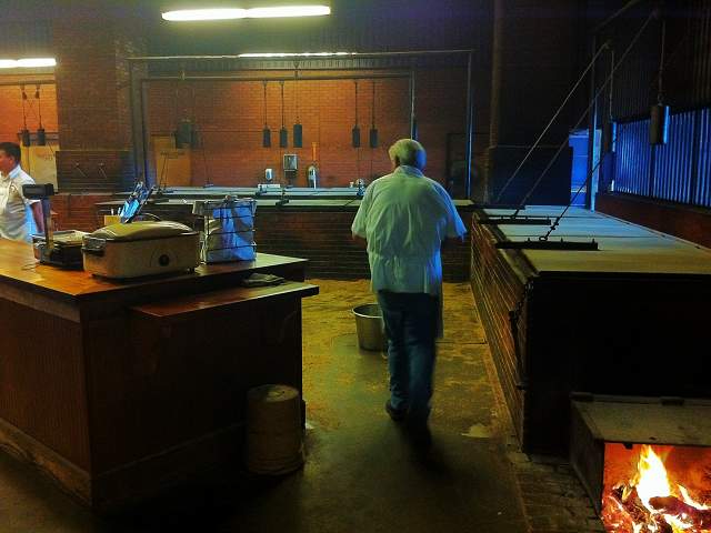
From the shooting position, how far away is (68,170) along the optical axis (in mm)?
10602

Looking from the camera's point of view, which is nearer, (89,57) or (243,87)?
(89,57)

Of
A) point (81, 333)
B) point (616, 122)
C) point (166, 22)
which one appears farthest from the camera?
point (166, 22)

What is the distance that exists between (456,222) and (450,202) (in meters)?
0.12

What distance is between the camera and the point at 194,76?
12727mm

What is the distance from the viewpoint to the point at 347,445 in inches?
143

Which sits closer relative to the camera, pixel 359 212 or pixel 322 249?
pixel 359 212

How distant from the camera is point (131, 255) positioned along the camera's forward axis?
2.95 metres

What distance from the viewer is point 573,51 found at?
7.81 meters

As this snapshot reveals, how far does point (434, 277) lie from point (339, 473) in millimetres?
1198

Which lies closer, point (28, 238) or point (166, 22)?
point (28, 238)

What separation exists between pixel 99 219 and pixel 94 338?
7012 mm

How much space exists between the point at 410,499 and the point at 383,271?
1284mm

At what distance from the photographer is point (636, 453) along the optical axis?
299 cm

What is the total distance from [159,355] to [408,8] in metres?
10.7

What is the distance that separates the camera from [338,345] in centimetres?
557

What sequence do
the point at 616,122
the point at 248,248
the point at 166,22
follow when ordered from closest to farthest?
1. the point at 248,248
2. the point at 616,122
3. the point at 166,22

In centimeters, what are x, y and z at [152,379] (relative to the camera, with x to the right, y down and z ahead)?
(-97, 54, 308)

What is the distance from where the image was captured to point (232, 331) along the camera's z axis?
3.40 meters

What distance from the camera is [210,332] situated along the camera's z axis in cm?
329

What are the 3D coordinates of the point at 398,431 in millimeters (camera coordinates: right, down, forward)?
(254, 979, 3818)

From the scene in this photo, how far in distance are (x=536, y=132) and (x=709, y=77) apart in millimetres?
2862

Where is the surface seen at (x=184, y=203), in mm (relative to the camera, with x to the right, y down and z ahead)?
(-2292, -844, 8648)
